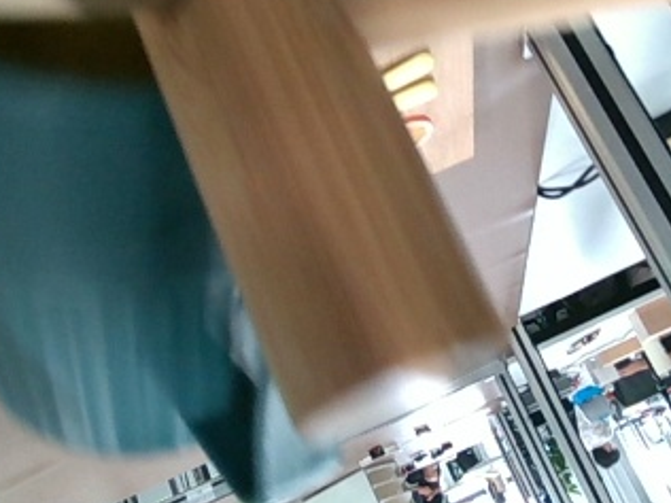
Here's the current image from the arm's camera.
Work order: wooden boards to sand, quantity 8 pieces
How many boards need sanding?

The work order lists 8 pieces.

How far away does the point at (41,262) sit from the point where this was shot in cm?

~12.1 cm

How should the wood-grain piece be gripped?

Across its narrower width, firmly.

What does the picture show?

A blurred wood-grain piece and a teal object up close, with a busy office in the background.

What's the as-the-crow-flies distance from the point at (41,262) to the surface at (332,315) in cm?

~6.0 cm

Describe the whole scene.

A blurry, tilted view shows a long piece with a wood-grain look close to the camera, beside a large teal object. Behind them are a few small yellow pieces on a wooden surface and a black cable. Along the lower edge and the right side is a bright office with people in it.

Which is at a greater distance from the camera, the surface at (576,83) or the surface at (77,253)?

the surface at (576,83)

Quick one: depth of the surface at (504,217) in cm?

~105.4 cm

